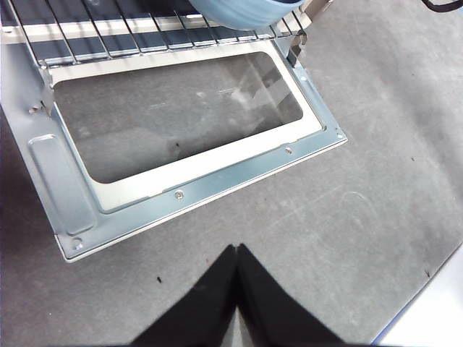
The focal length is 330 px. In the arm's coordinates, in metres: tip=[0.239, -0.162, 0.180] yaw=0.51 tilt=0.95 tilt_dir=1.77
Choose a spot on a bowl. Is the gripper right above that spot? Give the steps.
Bowl: pixel (240, 14)
Spot straight below the gripper: (155, 313)
Gap right in the picture: about 0.024 m
Gap up in the picture: about 0.221 m
Picture right, in the arm's axes = (cos(yaw), sin(yaw)) = (cos(0.51), sin(0.51)) = (0.873, 0.488)
Picture up, in the arm's axes = (-sin(yaw), cos(yaw)) = (-0.488, 0.873)
Move = gap right * picture right + gap up * picture up = 0.024 * (0.873, 0.488) + 0.221 * (-0.488, 0.873) = (-0.087, 0.205) m
Target = tip + move = (0.239, -0.162) + (-0.087, 0.205) = (0.152, 0.043) m
Length of the move = sqrt((-0.087)^2 + 0.205^2) = 0.223 m
Lined up (within 0.02 m)? 0.223 >= 0.02, so no
